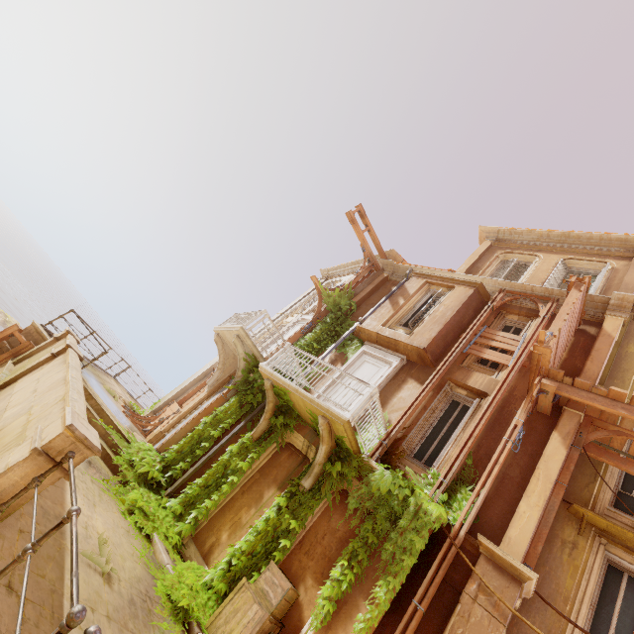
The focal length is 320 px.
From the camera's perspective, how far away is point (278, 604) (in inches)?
235

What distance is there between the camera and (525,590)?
224 inches

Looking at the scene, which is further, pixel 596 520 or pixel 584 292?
pixel 584 292

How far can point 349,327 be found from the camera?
507 inches

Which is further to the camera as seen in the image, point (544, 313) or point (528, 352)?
point (544, 313)

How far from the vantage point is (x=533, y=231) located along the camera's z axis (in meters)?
13.5

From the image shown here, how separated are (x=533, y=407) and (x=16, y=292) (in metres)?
98.0

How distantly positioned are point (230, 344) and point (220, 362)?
99 cm

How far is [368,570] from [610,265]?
12847 mm

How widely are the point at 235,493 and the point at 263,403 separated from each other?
267 centimetres

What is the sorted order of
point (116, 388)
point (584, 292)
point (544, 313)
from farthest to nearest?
point (116, 388) > point (544, 313) > point (584, 292)

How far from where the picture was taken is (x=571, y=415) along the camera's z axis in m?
7.46

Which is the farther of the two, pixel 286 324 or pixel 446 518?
pixel 286 324

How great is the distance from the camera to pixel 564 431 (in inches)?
285

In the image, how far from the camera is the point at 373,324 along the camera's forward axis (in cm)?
1182

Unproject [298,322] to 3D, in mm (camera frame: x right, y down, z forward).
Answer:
(-888, 264, 15352)

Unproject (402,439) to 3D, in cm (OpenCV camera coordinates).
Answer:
(228, 325, 842)

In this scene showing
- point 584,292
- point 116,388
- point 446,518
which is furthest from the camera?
point 116,388

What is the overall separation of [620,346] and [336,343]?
9.61 metres

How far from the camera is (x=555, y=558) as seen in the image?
707cm

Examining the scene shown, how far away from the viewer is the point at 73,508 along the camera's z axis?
2.72m

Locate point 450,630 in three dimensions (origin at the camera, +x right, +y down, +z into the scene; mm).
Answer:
(2198, 5173, 5230)

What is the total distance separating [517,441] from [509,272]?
8.20m
